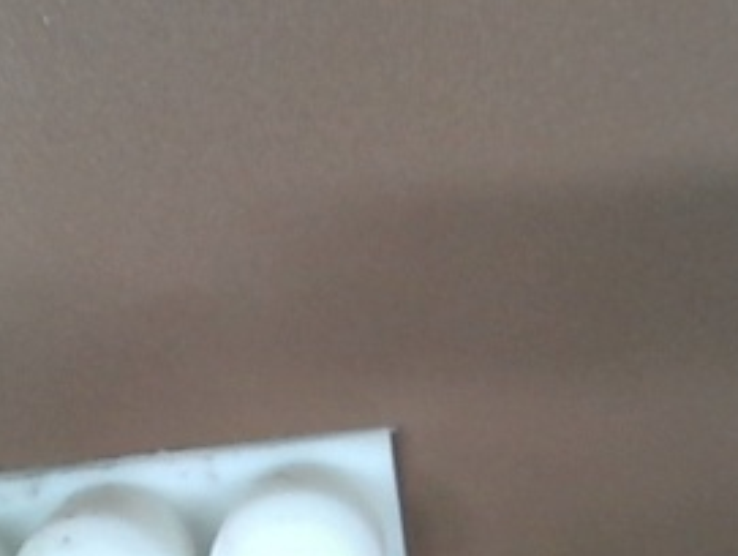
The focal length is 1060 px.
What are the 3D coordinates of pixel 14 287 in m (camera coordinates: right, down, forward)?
(-0.059, 0.002, 0.172)

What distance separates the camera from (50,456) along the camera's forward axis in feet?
0.577

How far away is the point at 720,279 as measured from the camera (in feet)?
0.560

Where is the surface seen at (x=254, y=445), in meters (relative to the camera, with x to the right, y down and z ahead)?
(-0.019, 0.028, 0.174)

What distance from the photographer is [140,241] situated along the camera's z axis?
0.170m

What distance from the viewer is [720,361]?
172 millimetres

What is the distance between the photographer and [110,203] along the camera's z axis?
0.556 feet

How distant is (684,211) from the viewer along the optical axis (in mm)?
169

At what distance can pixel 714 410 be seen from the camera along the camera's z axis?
0.173 metres

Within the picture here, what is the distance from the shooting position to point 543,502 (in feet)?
0.577

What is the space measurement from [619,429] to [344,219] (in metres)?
0.057

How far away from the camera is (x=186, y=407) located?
174 millimetres

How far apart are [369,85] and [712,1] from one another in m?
0.052

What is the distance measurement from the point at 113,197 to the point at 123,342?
24mm

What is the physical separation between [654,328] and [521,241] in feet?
0.084

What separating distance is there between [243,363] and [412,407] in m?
0.029

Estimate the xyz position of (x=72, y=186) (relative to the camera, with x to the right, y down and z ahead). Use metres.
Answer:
(-0.048, -0.014, 0.169)

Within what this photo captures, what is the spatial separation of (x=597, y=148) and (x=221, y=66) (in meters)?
0.060
